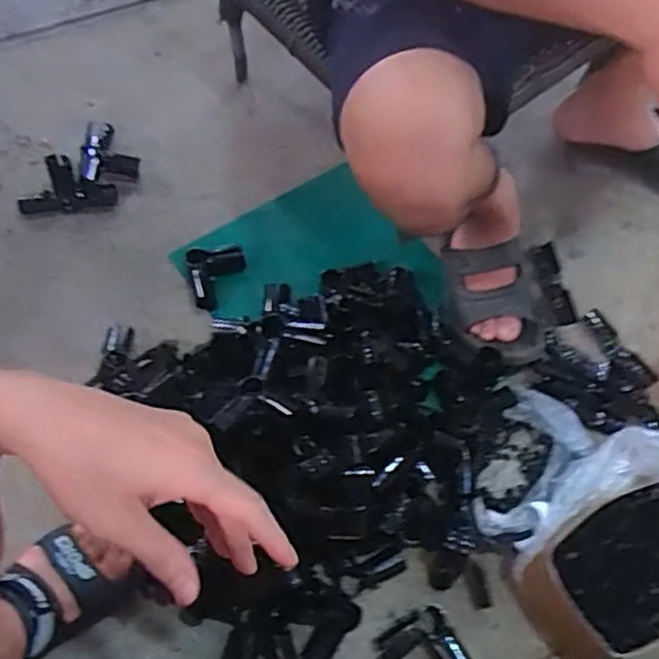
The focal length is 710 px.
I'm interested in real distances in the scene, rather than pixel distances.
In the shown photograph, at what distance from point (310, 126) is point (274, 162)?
0.084m

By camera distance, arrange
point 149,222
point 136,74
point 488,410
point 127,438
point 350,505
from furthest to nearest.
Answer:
point 136,74 > point 149,222 > point 488,410 > point 350,505 > point 127,438

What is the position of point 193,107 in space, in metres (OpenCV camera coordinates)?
(-0.205, -0.333, 1.092)

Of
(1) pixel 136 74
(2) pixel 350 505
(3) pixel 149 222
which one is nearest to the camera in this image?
(2) pixel 350 505

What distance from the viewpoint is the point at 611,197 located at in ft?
3.597

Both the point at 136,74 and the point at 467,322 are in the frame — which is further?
the point at 136,74

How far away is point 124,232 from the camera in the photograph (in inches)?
39.28

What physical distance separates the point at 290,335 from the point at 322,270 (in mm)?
196

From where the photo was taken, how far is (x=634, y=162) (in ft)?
3.531

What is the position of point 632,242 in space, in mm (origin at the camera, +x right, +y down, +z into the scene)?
(450, -128, 1056)

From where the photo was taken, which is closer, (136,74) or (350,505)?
(350,505)

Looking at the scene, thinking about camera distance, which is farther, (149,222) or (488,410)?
(149,222)

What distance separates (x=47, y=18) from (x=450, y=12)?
0.712m

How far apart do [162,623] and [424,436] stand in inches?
14.22

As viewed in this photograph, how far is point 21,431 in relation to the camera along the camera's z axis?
0.365m

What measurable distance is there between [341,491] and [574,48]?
2.077 ft

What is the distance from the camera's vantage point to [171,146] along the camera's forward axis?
1.060 metres

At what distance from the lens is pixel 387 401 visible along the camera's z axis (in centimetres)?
79.8

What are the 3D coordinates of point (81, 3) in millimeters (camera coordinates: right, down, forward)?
(-388, -510, 1148)

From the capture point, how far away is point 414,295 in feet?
2.988

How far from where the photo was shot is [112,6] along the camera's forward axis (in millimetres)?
1163

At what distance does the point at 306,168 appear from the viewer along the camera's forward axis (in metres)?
1.067

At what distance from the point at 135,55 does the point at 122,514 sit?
3.053 feet
